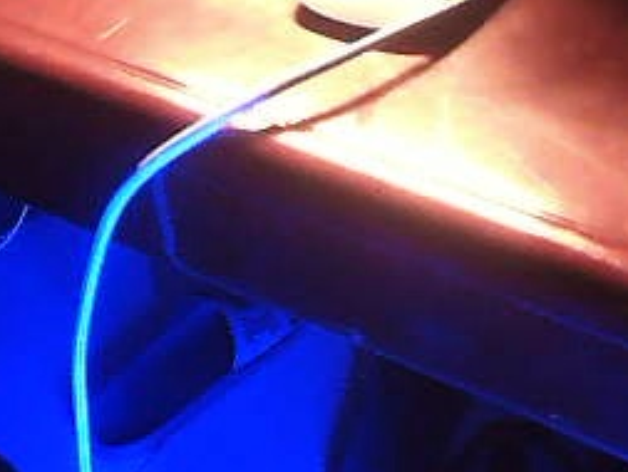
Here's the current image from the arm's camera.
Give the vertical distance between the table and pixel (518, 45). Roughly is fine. 0.00 metres
